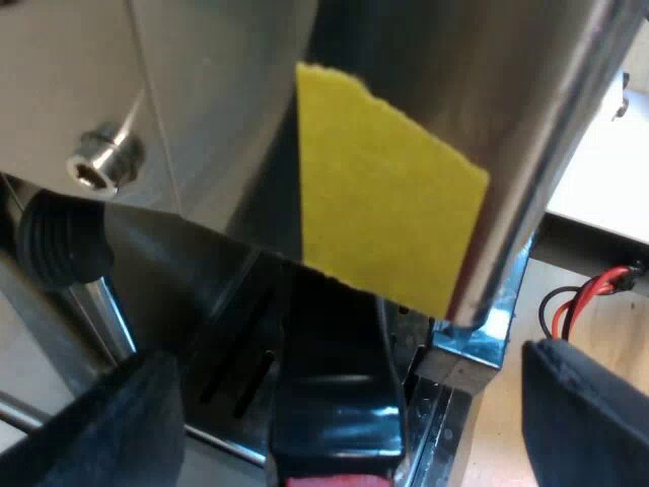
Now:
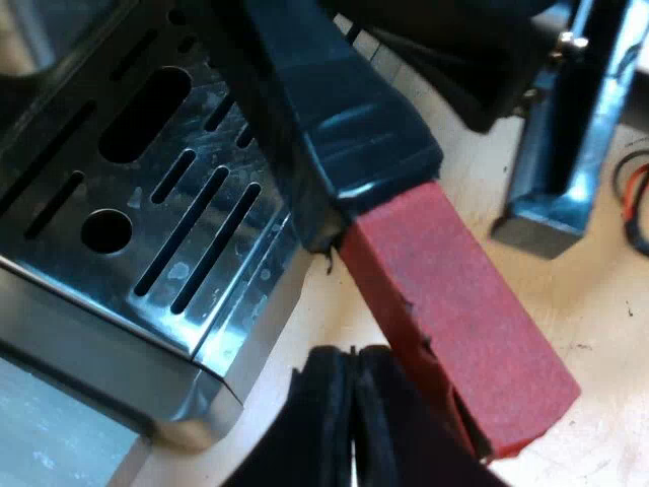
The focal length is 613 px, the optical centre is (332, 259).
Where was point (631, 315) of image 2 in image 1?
out of view
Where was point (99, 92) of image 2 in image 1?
[277, 279]
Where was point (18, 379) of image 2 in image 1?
out of view
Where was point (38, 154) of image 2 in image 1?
[234, 339]
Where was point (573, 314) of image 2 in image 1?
out of view
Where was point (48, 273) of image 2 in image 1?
[257, 449]
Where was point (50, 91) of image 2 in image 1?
[236, 283]
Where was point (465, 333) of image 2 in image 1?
out of view
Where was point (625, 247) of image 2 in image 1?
out of view
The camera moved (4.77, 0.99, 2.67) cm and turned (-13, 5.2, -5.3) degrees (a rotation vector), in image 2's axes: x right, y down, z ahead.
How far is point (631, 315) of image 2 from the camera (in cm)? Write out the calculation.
Same point in image 1: out of view, so can't triangulate
Depth ≈ 33.7 cm
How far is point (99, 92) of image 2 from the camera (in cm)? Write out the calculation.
Same point in image 1: (277, 279)
Lens distortion: small
Corrected for the turn = (277, 279) rotated by (13, -5.2, 5.3) degrees = (223, 130)
Disparity in x = 223 - 99 = 124 px
Pixels from centre = 223 - 332 = -109 px
Depth = (focal length * move right - pixels from centre * move ahead) / disparity = (613 * 4.77 - (-109) * 2.67) / 124 = (2924.01 - (-291.03)) / 124 = 3215.04 / 124 = 25.9 cm
